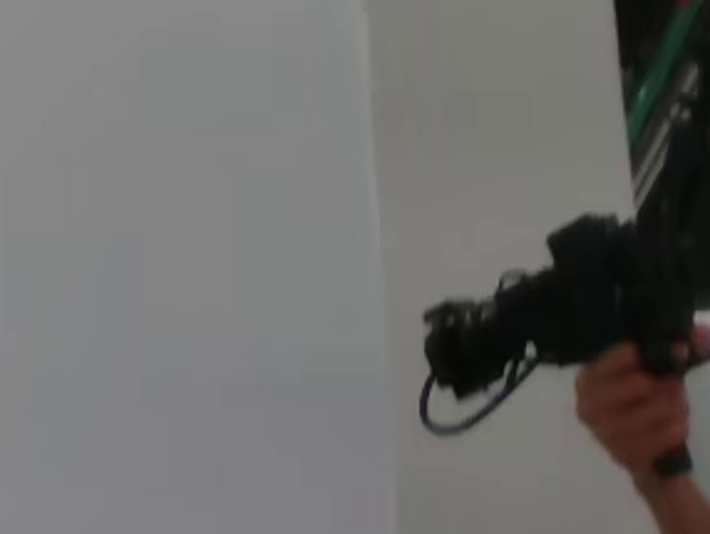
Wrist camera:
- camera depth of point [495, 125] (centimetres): 202
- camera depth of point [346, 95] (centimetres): 87
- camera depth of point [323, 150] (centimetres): 86
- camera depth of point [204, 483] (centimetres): 81
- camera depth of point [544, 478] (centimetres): 190
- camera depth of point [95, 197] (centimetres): 84
